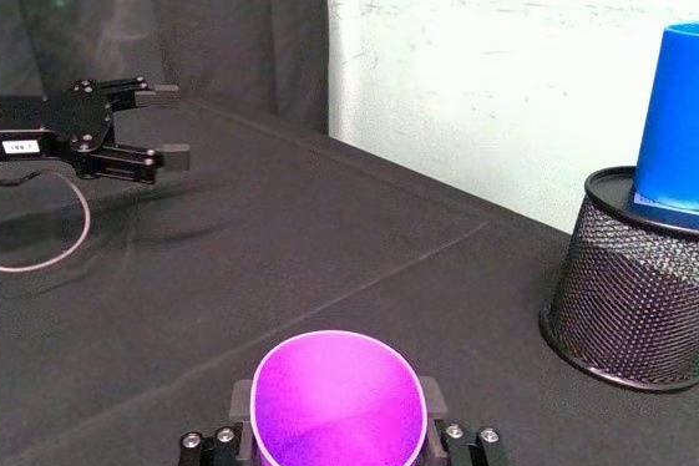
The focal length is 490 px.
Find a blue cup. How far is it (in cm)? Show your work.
Location: (667, 171)
Edge pixels: (666, 28), (666, 206)
Apparent size = 206 − 28 = 178 px
Physical size ≈ 8.7 cm
Distance = focal length × physical size / apparent size = 490 × 8.7 / 178 = 23.9 cm
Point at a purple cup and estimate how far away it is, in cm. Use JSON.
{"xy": [338, 400], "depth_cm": 17.4}
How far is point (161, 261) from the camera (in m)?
0.389
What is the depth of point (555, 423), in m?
0.249
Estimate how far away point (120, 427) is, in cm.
25.0
